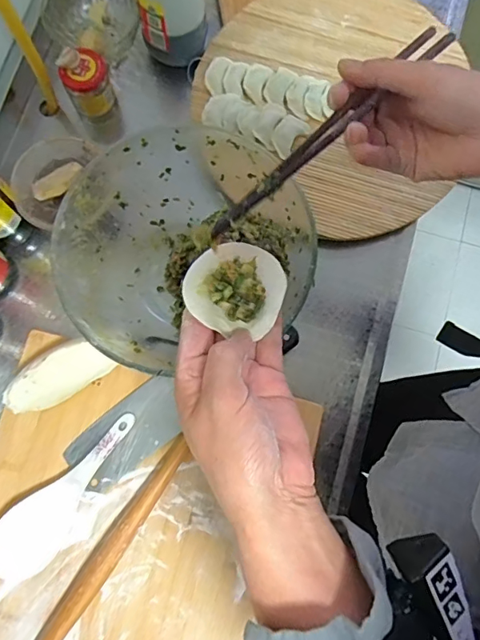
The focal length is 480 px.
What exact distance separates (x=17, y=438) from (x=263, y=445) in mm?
405

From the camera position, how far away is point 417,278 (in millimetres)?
1486

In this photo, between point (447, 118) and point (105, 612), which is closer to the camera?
point (447, 118)

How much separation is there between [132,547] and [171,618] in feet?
0.278

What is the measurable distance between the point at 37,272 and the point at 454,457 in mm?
559

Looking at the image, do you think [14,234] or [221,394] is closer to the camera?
[221,394]

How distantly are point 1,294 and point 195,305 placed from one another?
1.338 ft

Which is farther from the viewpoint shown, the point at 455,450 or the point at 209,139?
the point at 209,139

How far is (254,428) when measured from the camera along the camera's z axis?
25.4cm

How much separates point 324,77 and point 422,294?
0.970 metres

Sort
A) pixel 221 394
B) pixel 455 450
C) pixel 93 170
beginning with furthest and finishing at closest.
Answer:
pixel 93 170 → pixel 455 450 → pixel 221 394

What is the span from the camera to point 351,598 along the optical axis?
245 millimetres

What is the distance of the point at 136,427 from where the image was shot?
550mm

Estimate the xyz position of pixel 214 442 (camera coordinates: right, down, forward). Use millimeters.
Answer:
(-13, 65, 256)

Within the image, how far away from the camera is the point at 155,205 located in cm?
59.5

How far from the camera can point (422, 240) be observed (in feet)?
4.938

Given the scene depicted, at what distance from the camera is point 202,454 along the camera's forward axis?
0.853 feet

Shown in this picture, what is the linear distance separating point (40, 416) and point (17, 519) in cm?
11.0

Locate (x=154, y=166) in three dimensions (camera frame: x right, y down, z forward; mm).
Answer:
(-98, -175, 551)

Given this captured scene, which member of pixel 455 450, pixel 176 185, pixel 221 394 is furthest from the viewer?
pixel 176 185

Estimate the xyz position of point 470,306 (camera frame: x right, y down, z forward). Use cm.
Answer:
(68.9, -3.9, 144.5)

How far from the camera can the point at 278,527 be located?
0.250 metres

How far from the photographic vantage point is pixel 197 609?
20.65 inches
